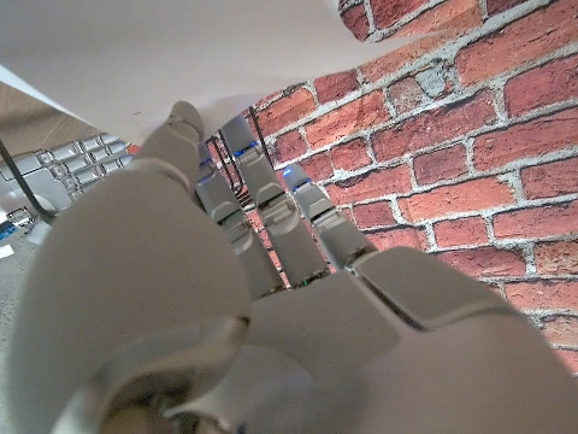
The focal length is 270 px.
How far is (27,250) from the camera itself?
2.189ft

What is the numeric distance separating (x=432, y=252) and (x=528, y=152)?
223 mm

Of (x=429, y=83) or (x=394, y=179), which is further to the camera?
(x=394, y=179)

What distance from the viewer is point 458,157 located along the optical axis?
52.4 centimetres

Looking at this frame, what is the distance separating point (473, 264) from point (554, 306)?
0.431 ft

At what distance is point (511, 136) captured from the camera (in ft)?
1.600

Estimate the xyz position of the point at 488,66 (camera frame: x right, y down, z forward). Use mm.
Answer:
(299, -209, 455)

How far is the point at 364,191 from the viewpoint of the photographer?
24.61 inches

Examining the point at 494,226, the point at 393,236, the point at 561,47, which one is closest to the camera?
the point at 561,47

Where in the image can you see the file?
(145, 50)

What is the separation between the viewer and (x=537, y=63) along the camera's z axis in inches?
17.22

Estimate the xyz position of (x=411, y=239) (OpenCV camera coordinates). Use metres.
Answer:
(0.262, 0.045, 0.624)

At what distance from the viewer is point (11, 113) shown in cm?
33.6

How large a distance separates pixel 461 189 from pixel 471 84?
166 mm

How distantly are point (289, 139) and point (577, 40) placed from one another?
44.9 centimetres

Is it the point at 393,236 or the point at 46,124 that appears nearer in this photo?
the point at 46,124

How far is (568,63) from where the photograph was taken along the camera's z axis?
0.427 m

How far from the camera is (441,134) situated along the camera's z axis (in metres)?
0.519
